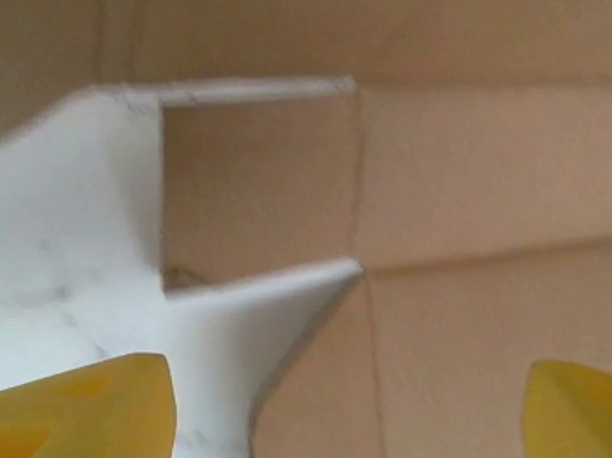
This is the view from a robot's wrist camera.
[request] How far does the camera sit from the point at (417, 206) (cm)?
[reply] The camera depth at the point at (417, 206) is 18.1 cm.
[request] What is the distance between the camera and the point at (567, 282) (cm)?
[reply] The point at (567, 282) is at a depth of 20.2 cm.
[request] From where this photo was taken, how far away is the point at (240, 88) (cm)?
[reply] The point at (240, 88) sits 16.1 cm from the camera.
